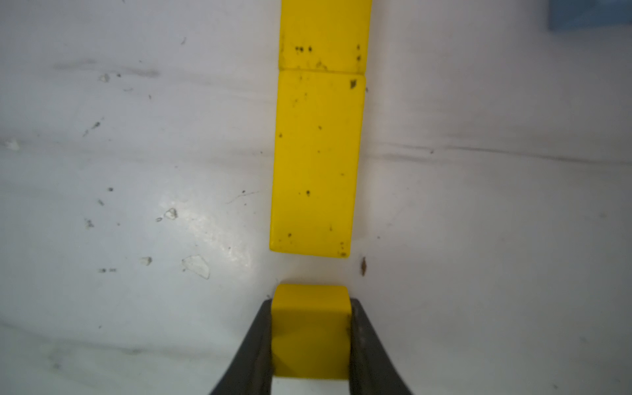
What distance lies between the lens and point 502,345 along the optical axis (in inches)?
3.84

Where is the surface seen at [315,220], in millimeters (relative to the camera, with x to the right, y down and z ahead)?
(2, 10, 79)

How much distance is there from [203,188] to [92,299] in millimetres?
71

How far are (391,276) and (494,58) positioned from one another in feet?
0.298

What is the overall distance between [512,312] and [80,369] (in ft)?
0.648

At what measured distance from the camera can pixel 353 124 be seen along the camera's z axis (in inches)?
2.96

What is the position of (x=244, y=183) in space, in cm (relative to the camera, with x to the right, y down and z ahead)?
(-2.7, -0.2, 9.3)

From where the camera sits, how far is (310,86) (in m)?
0.074

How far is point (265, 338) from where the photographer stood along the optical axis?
75mm

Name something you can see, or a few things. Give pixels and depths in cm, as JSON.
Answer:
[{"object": "small yellow block", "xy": [311, 335], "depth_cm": 7.9}]

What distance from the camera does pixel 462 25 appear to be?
0.278ft

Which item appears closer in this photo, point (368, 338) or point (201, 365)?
point (368, 338)

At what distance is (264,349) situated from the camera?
7.4cm

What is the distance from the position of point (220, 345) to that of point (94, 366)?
6.0 cm

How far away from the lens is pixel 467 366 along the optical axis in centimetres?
9.9

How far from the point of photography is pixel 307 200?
7.9 cm
